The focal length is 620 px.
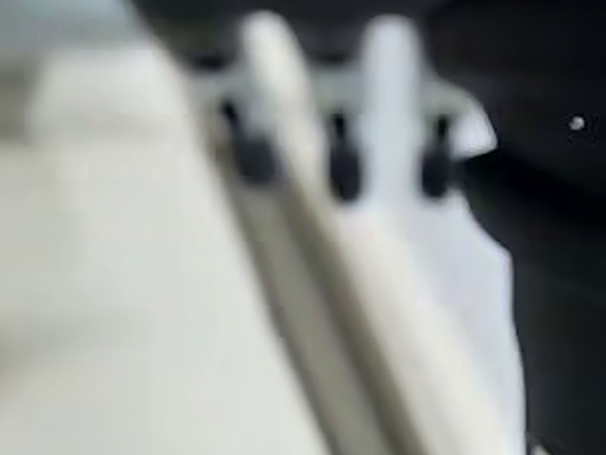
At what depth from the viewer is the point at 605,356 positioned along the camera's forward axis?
0.082 metres

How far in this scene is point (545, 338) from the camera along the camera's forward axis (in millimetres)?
89

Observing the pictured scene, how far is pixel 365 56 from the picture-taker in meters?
0.163

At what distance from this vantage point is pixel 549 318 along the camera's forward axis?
8.7cm

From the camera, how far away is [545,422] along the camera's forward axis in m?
0.095

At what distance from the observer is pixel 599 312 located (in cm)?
7.9

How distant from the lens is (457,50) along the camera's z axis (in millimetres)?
82

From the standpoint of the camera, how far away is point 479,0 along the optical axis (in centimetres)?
7.8

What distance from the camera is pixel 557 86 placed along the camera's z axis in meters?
0.073
